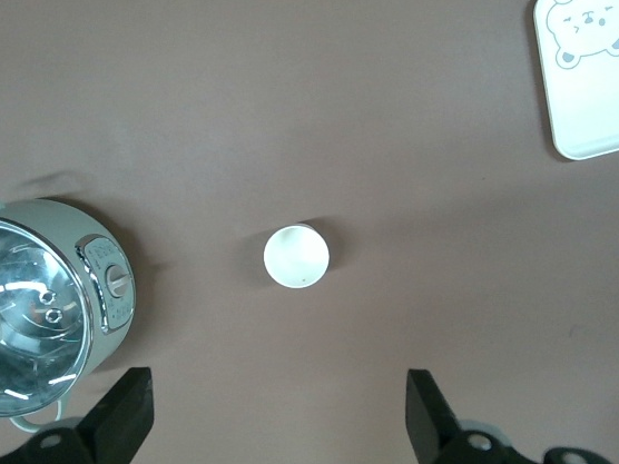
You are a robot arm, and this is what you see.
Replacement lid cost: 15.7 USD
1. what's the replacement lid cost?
15.7 USD
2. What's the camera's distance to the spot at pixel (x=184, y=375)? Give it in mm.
635
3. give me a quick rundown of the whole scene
Top-down view of a plain grey-brown surface with a small round item near the middle. A pale cooker with a clear lid and a control dial is partly in view on the left, and a white tray with a bear drawing is cut off at the top right. Two gripper fingers show along the bottom edge.
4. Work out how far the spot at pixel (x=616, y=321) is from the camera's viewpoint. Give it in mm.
607
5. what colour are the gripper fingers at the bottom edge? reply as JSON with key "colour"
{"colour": "black"}
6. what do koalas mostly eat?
Koalas mostly eat eucalyptus leaves.
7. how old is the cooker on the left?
can't tell from the photo
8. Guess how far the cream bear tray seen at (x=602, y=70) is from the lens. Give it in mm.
547
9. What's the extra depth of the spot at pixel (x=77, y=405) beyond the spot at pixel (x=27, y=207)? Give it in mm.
126
